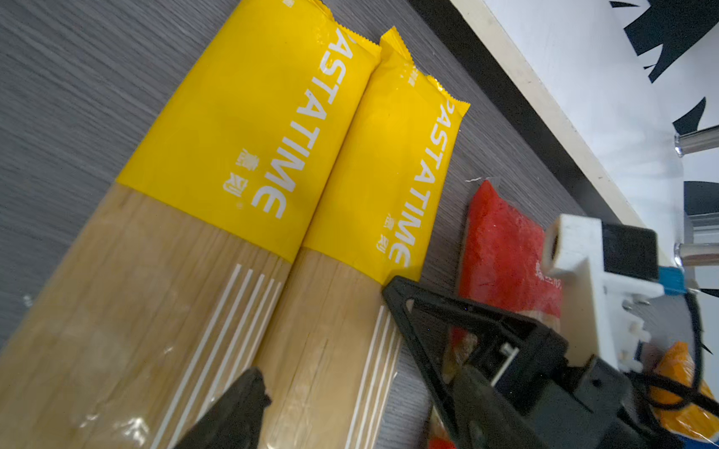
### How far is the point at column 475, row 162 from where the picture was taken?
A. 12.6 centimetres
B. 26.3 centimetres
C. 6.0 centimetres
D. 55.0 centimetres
B. 26.3 centimetres

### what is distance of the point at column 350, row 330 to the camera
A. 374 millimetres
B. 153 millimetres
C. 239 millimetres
B. 153 millimetres

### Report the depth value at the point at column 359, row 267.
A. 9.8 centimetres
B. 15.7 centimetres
B. 15.7 centimetres

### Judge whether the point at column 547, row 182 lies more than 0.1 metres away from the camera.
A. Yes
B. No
A. Yes

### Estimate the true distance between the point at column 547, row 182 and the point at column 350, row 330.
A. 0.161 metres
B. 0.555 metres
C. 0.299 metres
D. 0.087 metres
C. 0.299 metres

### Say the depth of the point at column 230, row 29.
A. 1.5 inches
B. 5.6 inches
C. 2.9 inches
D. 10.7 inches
B. 5.6 inches

